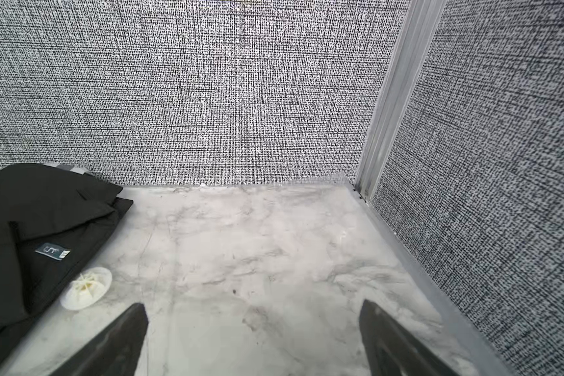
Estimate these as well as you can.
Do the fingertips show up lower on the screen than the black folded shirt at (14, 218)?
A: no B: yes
B
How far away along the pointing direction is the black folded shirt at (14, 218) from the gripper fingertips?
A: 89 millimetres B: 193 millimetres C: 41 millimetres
B
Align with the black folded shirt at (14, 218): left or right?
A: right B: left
B
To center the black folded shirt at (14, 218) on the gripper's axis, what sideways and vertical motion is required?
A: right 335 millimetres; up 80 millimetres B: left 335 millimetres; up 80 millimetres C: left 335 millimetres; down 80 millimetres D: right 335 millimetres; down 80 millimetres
C
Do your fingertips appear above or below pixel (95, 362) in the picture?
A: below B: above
B
